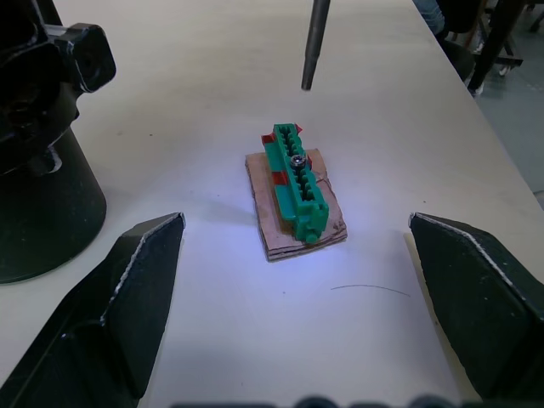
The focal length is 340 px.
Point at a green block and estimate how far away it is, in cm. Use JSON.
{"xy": [303, 206], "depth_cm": 10.1}
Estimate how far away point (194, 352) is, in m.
0.085
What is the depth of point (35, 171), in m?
0.076
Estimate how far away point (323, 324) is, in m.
0.091
